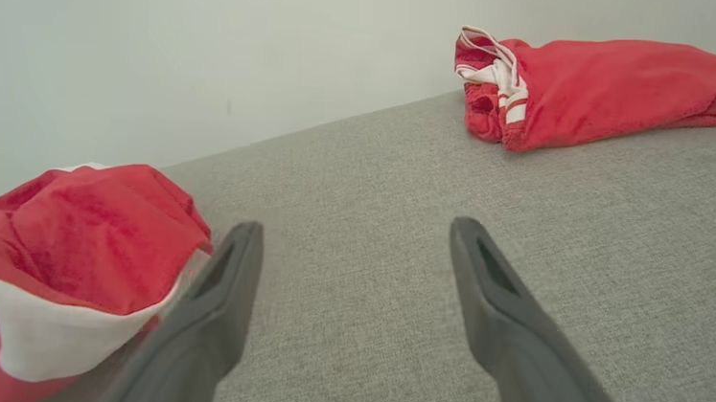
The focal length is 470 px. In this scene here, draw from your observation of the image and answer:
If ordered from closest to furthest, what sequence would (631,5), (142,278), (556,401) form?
1. (556,401)
2. (142,278)
3. (631,5)

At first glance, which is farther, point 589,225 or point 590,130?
point 590,130

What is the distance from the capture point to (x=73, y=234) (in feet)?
0.70

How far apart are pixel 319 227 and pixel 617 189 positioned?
0.17 m

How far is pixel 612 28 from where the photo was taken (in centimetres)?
59.2

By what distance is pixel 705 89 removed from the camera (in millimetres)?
285

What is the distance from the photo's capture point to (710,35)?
600 millimetres

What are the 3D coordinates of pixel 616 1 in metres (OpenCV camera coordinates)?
(0.322, -0.249, 0.577)

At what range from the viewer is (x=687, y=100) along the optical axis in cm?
28.7

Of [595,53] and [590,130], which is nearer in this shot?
[590,130]

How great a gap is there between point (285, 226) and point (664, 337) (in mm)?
208

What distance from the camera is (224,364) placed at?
0.09 metres

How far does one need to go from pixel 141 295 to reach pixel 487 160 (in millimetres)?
222

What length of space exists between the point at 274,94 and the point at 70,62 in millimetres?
242

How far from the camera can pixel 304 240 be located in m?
0.28

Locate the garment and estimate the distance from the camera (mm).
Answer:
[46,253], 205 mm

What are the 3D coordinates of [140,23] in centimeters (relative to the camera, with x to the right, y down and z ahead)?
(-25.3, -20.7, 55.8)

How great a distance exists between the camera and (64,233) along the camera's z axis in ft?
0.70
